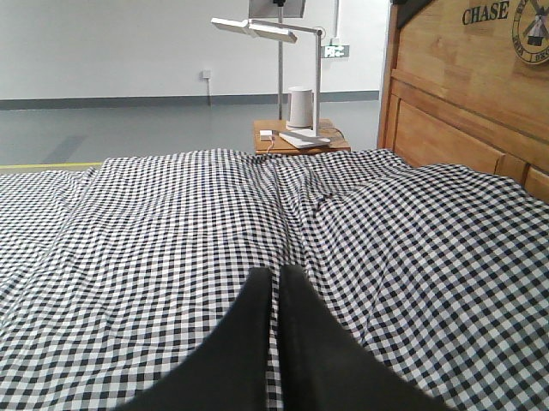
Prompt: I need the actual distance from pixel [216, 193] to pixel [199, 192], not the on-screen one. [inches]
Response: 2.0 inches

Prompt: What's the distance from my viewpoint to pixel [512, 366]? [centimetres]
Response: 57.0 centimetres

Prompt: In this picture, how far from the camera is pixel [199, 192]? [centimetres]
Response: 112.0 centimetres

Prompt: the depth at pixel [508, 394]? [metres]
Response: 0.556 metres

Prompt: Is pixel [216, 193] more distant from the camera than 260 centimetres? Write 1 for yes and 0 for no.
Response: 0

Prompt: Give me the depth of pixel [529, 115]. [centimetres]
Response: 84.0 centimetres

